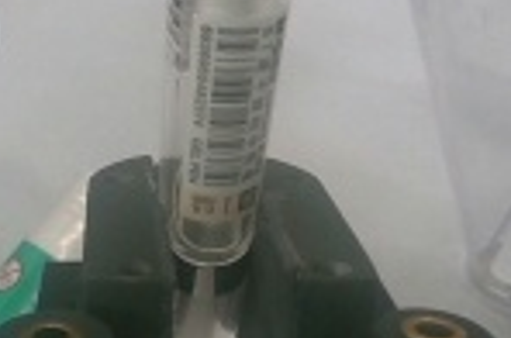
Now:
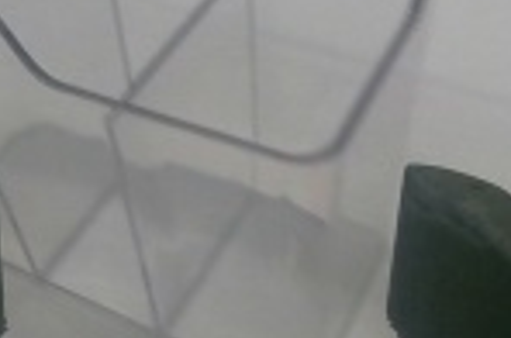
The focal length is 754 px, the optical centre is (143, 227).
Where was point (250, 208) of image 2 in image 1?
out of view
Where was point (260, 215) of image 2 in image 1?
out of view
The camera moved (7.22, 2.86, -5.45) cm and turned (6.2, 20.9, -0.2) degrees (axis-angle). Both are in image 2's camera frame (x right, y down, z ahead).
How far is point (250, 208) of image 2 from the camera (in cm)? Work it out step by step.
In image 1: out of view, so can't triangulate
Depth: about 13.7 cm
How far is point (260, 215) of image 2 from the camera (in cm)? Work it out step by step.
In image 1: out of view, so can't triangulate
Depth: about 13.7 cm
